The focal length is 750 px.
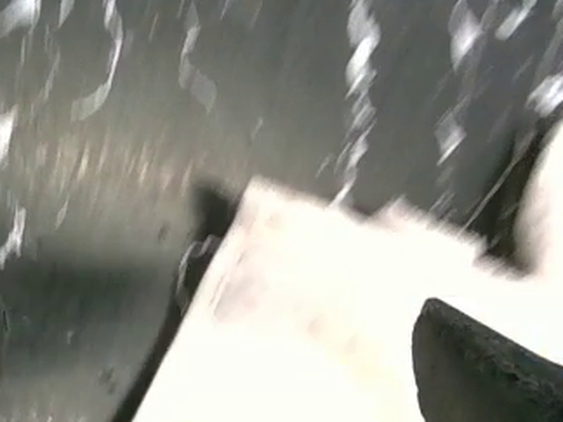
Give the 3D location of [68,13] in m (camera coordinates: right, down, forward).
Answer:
(-0.057, -0.053, 0.196)

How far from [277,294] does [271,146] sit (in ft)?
0.150

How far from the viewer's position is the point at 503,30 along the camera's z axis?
257 millimetres

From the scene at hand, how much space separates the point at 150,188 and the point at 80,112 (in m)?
0.028

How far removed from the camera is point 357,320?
7.84 inches

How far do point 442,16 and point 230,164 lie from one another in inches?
3.42

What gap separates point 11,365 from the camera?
194 millimetres

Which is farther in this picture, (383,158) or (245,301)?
(383,158)

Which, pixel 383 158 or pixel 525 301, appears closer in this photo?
pixel 525 301

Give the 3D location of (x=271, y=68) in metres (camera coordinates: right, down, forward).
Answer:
(-0.003, -0.042, 0.222)

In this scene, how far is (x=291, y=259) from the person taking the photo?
7.95 inches

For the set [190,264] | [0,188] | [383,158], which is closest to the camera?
[0,188]

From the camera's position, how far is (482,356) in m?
0.113

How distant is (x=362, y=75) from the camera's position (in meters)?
0.235

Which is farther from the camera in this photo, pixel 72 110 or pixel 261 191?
pixel 261 191

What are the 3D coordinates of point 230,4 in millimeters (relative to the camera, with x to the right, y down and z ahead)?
(-15, -59, 215)

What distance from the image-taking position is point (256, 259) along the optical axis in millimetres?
204

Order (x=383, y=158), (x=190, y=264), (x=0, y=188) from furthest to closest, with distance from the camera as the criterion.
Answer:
(x=383, y=158), (x=190, y=264), (x=0, y=188)

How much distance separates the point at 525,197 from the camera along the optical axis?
24.7 cm

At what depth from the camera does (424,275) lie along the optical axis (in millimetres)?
202

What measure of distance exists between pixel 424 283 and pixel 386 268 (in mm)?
11

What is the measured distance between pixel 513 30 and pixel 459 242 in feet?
0.240

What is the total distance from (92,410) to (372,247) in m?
0.089
